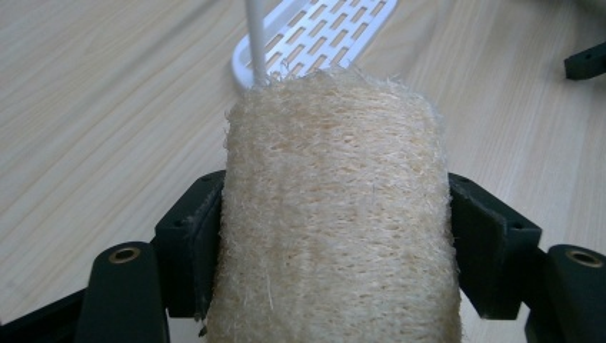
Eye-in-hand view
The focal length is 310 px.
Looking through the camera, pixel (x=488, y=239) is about 71 mm away.
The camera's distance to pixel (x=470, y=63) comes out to 230 mm.
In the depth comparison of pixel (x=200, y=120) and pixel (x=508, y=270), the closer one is pixel (x=508, y=270).
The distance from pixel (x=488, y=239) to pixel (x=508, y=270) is 7 mm.
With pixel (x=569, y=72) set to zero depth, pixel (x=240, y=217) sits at -143 mm.
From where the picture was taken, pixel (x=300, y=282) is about 61 mm away.
